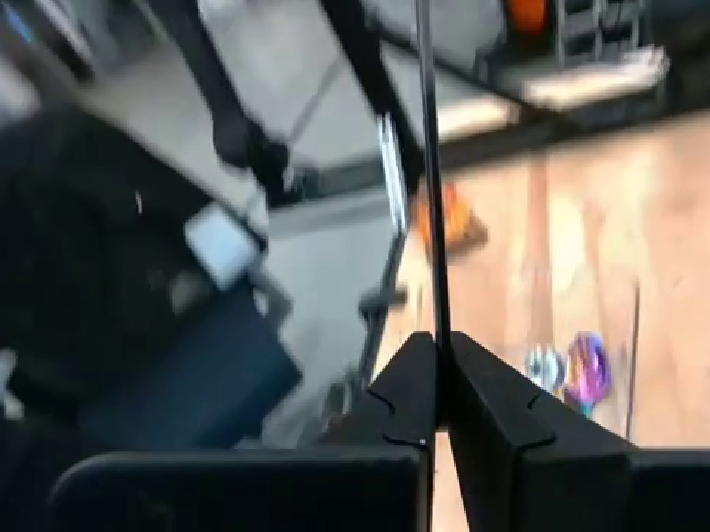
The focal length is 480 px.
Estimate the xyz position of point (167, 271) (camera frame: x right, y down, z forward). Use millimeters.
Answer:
(-436, 13, 1153)

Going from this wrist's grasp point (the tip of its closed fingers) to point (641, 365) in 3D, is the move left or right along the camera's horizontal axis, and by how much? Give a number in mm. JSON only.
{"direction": "right", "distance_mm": 218}

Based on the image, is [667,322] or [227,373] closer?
[667,322]

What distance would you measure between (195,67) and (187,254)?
1.902 feet

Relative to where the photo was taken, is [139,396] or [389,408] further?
[139,396]

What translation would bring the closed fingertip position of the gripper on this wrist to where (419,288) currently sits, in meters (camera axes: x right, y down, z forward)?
(0.058, 0.008, 0.453)

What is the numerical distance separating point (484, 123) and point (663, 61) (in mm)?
246

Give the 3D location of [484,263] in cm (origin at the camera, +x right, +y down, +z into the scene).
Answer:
(14.9, -0.2, 54.0)

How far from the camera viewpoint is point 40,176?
3.175 ft

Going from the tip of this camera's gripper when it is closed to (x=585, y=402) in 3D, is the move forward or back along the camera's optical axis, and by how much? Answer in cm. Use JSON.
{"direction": "forward", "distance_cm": 26.8}

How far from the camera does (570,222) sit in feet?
1.706

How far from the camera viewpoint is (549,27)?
92.31 inches

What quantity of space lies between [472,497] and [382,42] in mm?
596

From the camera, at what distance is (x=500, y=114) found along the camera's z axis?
2.342 ft

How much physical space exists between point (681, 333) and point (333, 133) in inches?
108.88

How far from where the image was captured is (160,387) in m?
1.111

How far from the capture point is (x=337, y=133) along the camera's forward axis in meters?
2.949

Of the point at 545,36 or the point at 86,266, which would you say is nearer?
the point at 86,266

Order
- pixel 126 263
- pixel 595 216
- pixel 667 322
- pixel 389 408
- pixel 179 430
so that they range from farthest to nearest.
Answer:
pixel 126 263 > pixel 179 430 > pixel 595 216 > pixel 667 322 > pixel 389 408

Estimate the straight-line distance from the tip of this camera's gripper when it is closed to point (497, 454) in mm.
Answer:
44

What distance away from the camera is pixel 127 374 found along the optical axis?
46.19 inches

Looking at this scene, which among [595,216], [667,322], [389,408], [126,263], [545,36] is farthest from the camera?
[545,36]

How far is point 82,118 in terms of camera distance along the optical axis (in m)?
1.011

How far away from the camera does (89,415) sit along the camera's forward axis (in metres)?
1.152

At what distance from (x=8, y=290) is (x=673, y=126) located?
1.172 metres

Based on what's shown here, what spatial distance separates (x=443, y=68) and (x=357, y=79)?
4.40 inches

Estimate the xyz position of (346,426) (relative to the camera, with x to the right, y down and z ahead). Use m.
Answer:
(-0.001, 0.022, 0.064)
